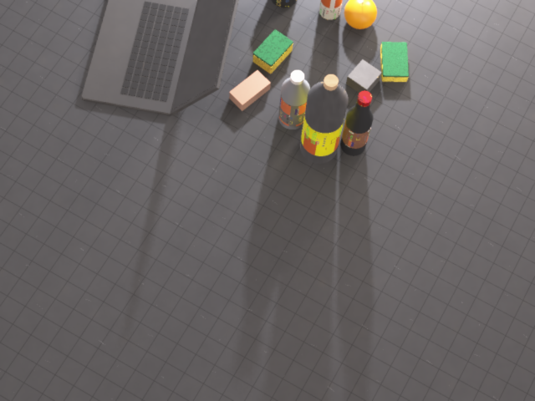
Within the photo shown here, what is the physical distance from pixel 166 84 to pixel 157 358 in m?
0.66

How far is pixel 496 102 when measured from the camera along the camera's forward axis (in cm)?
260.4

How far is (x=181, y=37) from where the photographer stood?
262.7 cm

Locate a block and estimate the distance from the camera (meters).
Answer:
(249, 90), 2.555 meters

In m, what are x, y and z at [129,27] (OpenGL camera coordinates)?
(-0.334, 0.420, -2.632)

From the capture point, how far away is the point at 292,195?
8.156ft

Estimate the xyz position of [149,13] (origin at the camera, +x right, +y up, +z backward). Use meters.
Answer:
(-0.290, 0.457, -2.650)

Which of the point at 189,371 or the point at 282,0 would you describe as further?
the point at 282,0

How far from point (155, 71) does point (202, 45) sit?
13.8cm

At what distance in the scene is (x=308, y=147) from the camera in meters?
2.47

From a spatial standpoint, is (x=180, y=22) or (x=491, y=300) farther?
(x=180, y=22)

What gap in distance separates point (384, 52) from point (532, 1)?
425mm

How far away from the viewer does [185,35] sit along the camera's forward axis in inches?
103.55

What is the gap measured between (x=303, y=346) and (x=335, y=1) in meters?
0.84

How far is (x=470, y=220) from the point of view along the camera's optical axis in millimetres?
2478

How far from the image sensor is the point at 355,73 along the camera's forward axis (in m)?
2.58

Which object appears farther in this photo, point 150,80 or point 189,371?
point 150,80

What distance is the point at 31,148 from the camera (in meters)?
2.51
